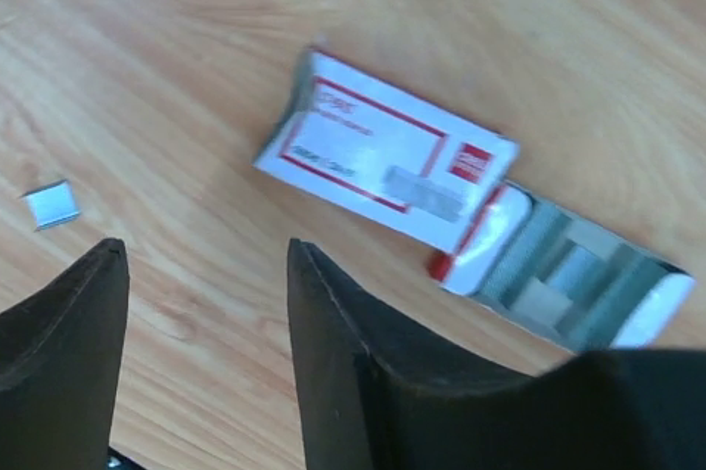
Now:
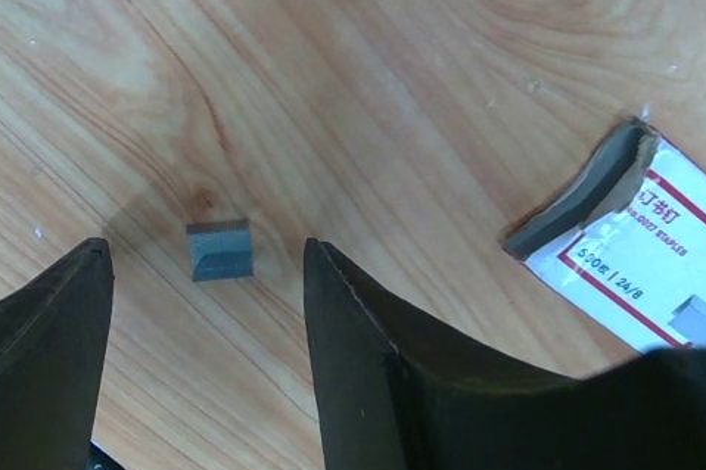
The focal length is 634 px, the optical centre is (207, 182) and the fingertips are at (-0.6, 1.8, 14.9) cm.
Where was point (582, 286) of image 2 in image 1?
[308, 176]
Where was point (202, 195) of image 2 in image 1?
[29, 168]
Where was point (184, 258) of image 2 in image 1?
[28, 216]
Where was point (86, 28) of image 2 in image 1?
out of view
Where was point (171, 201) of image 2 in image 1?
[9, 176]
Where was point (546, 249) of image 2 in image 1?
[269, 153]
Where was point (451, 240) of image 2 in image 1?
[215, 166]
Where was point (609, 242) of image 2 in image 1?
[310, 136]
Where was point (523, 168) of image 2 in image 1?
[248, 100]
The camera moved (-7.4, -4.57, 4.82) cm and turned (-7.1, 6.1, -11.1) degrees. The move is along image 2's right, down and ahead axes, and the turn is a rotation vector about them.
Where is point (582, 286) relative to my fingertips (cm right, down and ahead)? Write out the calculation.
Match in image 1: (308, 176)
Lens distortion: small
With the camera's turn undone = (308, 176) rotated by (7.1, -6.1, 11.1) degrees = (247, 111)
Disparity in x = 247 - 582 = -335 px
Pixels from centre = 247 - 207 = 40 px
Depth = (focal length · move right - pixels from centre · move ahead) / disparity = (634 · (-7.4) - 40 · 4.82) / (-335) = (-4691.6 - 192.8) / (-335) = -4884.4 / (-335) = 14.6 cm
Right of the camera = (x - centre x) · depth / focal length = (582 - 207) · 14.6 / 634 = 8.6 cm
Down from the camera = (y - centre y) · depth / focal length = (286 - 182) · 14.6 / 634 = 2.4 cm
Offset = (right, down, depth) - fingertips = (8.6, 2.4, 14.6) - (-0.6, 1.8, 14.9) = (9.2, 0.6, -0.3) cm
Between the fingers? no
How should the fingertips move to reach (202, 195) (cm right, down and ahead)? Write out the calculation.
Match in image 1: (29, 168)
Lens distortion: small
With the camera's turn undone = (29, 168) rotated by (7.1, -6.1, 11.1) degrees = (-35, 44)
Disparity in x = -35 - 202 = -237 px
Pixels from centre = -35 - 207 = -242 px
Depth = (focal length · move right - pixels from centre · move ahead) / disparity = (634 · (-7.4) - (-242) · 4.82) / (-237) = (-4691.6 - (-1166.44)) / (-237) = -3525.16 / (-237) = 14.9 cm
Right of the camera = (x - centre x) · depth / focal length = (202 - 207) · 14.9 / 634 = -0.1 cm
Down from the camera = (y - centre y) · depth / focal length = (195 - 182) · 14.9 / 634 = 0.3 cm
Offset = (right, down, depth) - fingertips = (-0.1, 0.3, 14.9) - (-0.6, 1.8, 14.9) = (0.5, -1.5, 0.0) cm
Between the fingers? maybe
